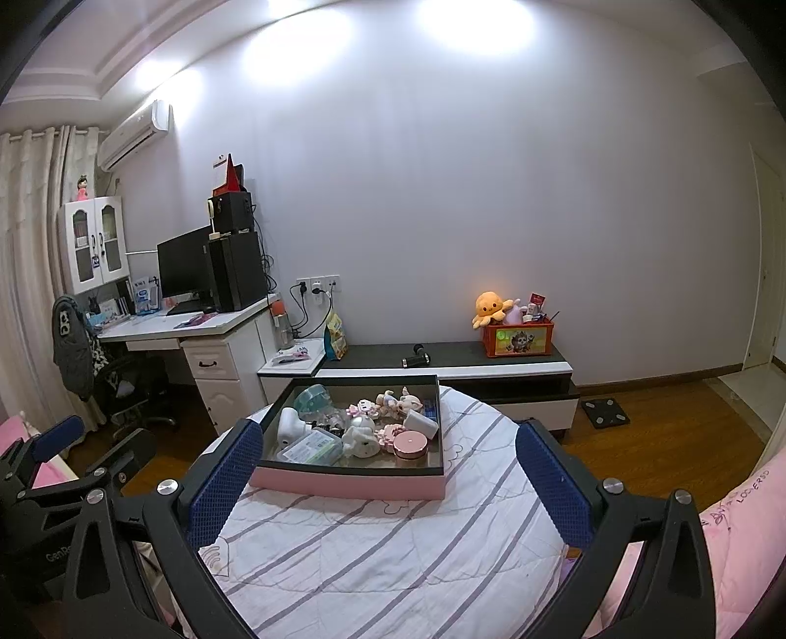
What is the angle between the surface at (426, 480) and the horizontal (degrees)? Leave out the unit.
86
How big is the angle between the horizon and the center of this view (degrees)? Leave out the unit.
17
